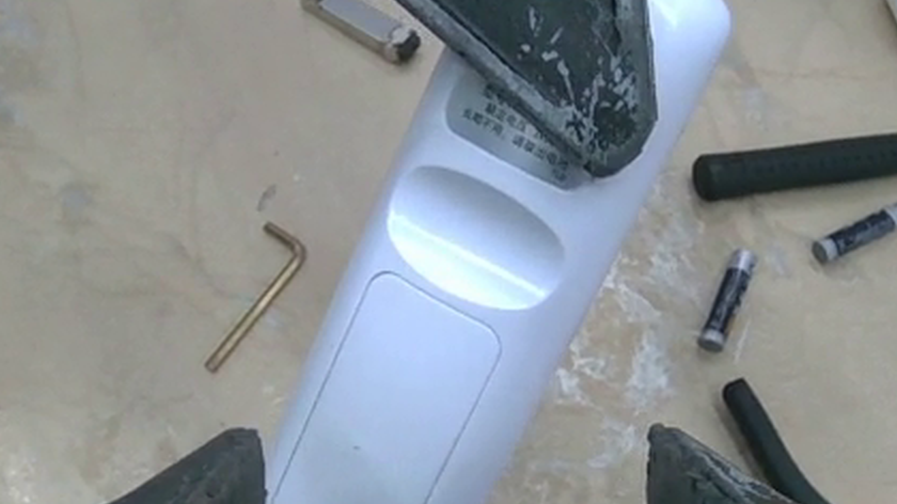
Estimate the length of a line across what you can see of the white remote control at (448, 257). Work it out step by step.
Real size: about 4.2 cm
Edge pixels: (372, 218), (577, 324)
Size in pixels = sqrt((577 - 372)^2 + (324 - 218)^2) = 231 px
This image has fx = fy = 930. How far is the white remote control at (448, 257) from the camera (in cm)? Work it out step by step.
Distance = focal length * real size / size in pixels = 930 * 4.2 / 231 = 16.9 cm
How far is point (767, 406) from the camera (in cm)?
34.6
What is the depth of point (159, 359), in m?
0.349
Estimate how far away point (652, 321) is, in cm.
35.9
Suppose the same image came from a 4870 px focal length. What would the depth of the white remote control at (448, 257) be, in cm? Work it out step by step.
Distance = focal length * real size / size in pixels = 4870 * 4.2 / 231 = 88.5 cm
